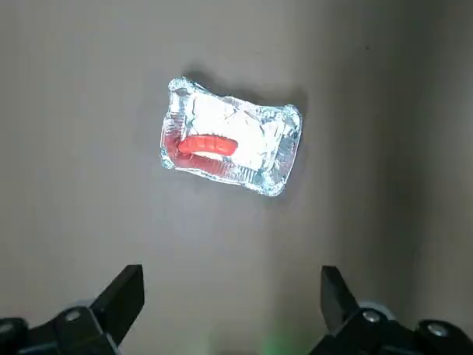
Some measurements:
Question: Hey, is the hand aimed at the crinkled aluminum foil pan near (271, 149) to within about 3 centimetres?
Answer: no

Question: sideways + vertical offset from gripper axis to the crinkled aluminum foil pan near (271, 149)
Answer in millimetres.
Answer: right: 39 millimetres, up: 44 millimetres

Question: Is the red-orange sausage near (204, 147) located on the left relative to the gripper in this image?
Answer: yes

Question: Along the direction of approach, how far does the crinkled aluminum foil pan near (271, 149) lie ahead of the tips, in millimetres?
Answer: 372 millimetres

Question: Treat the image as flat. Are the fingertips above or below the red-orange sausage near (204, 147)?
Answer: below

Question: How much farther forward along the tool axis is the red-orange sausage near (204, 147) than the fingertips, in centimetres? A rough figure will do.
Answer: 38 centimetres

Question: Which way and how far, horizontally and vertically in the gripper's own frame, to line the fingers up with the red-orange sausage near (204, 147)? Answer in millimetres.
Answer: left: 79 millimetres, up: 46 millimetres

